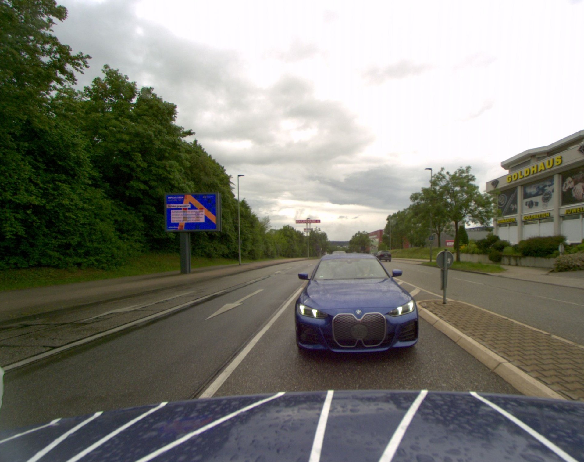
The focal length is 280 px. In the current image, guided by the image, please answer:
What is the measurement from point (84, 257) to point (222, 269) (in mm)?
9466

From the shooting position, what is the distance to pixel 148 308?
31.3ft

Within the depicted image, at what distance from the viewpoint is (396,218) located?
70.7 metres

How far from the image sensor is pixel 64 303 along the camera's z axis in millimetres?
10448

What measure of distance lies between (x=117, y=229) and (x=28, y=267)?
6.86m

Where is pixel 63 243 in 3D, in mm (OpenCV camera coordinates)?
(-12511, 797, 17590)

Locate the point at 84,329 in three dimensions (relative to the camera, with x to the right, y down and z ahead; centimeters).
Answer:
(-485, 238, 727)

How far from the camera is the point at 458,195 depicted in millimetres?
20526

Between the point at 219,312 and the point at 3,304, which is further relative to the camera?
the point at 3,304

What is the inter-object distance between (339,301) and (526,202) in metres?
36.9

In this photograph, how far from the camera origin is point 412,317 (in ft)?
11.9

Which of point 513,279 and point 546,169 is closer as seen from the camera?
point 513,279

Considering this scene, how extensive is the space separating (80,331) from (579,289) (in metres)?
16.8

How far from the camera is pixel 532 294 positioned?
28.8 ft

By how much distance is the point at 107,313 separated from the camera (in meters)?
9.13

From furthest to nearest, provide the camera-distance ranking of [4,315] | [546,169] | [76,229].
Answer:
[546,169]
[76,229]
[4,315]

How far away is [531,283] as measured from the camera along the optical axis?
1193 cm

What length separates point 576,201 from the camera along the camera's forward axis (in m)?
22.6

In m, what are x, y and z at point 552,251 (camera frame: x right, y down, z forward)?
(20.62, 1.59, 19.03)

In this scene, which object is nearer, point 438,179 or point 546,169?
point 438,179

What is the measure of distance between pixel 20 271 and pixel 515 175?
4339 centimetres

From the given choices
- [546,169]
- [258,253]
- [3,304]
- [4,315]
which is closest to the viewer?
[4,315]

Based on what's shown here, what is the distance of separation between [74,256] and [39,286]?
5.01 metres
